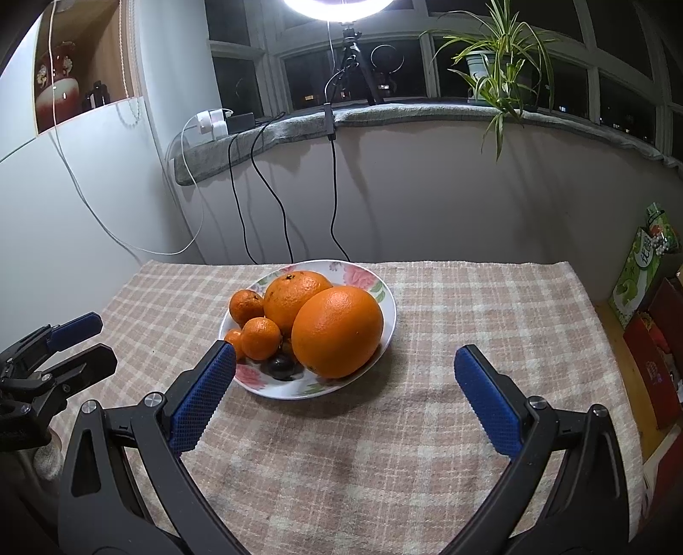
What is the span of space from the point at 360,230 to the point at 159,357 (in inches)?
16.64

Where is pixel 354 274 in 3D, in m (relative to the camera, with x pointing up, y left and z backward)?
(0.003, -0.015, -0.291)

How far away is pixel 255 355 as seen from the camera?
0.202 meters

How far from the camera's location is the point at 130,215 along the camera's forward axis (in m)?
0.440

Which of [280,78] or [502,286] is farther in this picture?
[280,78]

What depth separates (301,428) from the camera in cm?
18.8

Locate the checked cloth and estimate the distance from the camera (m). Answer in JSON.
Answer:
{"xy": [491, 299], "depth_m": 0.261}

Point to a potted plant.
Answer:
(491, 64)

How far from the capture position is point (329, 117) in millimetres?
371

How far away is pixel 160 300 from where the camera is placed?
0.363 metres

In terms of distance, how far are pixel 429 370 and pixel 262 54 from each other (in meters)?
1.321

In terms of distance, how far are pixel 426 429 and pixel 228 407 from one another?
0.571ft

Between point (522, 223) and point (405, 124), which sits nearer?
point (405, 124)

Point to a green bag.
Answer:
(637, 274)

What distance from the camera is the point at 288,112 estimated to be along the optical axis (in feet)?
3.443

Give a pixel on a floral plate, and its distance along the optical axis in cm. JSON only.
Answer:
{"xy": [370, 278], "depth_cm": 27.7}

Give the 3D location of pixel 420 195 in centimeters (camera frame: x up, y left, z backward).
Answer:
(14.8, -14.4, -44.8)

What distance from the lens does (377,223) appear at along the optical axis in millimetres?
506

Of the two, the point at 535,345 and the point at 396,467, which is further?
the point at 535,345

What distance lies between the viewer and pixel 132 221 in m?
0.448

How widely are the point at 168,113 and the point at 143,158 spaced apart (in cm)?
14.6
